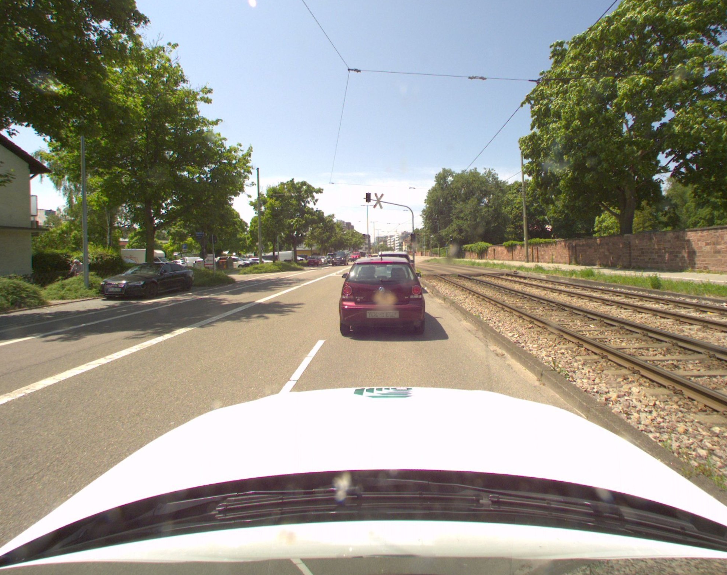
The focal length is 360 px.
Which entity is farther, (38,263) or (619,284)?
(38,263)

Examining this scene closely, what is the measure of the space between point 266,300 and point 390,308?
6.90 meters

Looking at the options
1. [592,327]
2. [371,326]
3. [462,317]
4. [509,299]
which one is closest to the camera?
[371,326]

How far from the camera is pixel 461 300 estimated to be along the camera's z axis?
11.2 meters

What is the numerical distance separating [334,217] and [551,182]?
51.2 m

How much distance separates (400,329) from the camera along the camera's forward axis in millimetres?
6601

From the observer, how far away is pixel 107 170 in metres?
18.4

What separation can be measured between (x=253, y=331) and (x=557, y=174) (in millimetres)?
20522

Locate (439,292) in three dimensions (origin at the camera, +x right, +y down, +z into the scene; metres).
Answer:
(2.84, 0.15, 13.25)

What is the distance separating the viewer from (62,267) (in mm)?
21326

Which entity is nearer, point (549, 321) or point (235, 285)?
point (549, 321)

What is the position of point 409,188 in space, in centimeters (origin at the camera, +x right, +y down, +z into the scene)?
(312, -655, 2332)

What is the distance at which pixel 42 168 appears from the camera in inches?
788

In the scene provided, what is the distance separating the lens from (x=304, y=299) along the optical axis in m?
12.4

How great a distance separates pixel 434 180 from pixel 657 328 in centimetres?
7010

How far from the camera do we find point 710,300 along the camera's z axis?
9183mm

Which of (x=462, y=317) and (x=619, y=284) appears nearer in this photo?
(x=462, y=317)

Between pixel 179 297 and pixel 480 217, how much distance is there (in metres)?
56.8

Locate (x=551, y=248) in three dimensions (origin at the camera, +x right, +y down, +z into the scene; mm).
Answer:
(16552, -3384, 30670)

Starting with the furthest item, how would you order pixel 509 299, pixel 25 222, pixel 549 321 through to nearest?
1. pixel 25 222
2. pixel 509 299
3. pixel 549 321

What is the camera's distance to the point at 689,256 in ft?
54.2

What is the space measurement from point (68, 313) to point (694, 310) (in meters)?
17.7

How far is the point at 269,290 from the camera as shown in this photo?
1591 centimetres
